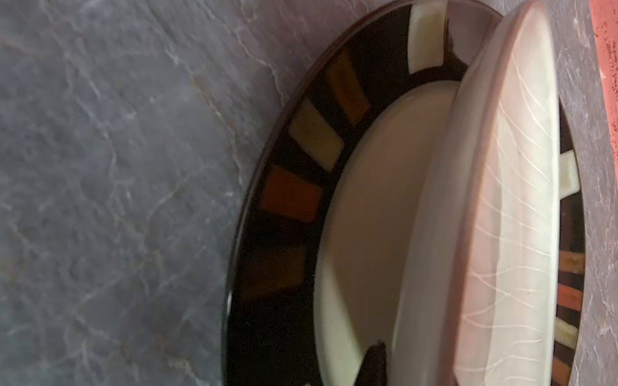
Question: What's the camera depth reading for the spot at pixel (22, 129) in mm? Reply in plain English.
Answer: That's 111 millimeters.

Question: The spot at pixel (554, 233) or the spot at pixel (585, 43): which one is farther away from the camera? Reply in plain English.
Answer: The spot at pixel (585, 43) lies farther out.

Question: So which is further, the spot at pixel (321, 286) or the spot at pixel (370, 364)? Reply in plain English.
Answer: That would be the spot at pixel (321, 286).

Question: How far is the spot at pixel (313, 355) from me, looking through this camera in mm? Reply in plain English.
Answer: I'd say 137 millimeters.

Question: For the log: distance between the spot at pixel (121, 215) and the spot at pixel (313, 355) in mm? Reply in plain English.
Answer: My estimate is 68 millimeters.

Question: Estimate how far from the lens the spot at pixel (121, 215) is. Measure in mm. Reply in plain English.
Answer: Its depth is about 123 millimeters.

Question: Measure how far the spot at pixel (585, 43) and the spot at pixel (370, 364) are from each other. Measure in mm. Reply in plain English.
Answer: roughly 326 millimeters

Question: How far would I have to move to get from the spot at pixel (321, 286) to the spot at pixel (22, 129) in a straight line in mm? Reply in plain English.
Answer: About 87 millimeters apart.

